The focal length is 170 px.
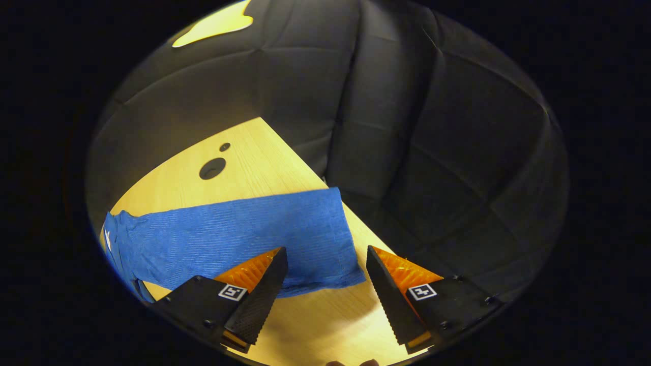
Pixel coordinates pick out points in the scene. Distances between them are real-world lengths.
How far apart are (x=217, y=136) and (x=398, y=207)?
649mm

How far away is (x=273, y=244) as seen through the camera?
151 mm

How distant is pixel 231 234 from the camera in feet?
0.504

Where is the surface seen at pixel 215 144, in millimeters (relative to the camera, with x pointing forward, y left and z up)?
(278, 238, 103)

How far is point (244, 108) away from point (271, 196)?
0.977 ft

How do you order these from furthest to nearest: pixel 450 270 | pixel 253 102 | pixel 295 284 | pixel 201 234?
pixel 450 270 → pixel 253 102 → pixel 201 234 → pixel 295 284

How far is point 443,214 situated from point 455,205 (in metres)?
0.064

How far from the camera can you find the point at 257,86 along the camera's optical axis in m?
0.286

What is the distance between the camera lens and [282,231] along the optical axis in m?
0.162

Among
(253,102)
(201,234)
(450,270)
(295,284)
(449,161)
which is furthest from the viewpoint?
(450,270)

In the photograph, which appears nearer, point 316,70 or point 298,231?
point 298,231

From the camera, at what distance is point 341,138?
557 millimetres

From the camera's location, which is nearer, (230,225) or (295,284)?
(295,284)

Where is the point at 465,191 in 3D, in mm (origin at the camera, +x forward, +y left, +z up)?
(365, -424, -16)

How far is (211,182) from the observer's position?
7.98 inches

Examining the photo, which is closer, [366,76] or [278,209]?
[278,209]

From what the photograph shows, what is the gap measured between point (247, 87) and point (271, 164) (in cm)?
24.8

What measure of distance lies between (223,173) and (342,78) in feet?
1.457

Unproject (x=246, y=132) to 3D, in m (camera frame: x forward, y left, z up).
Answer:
(0.302, 0.171, 0.133)

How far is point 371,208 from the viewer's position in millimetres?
712

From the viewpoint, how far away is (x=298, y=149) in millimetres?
556

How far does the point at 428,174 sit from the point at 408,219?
23.5cm

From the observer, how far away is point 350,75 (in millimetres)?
377
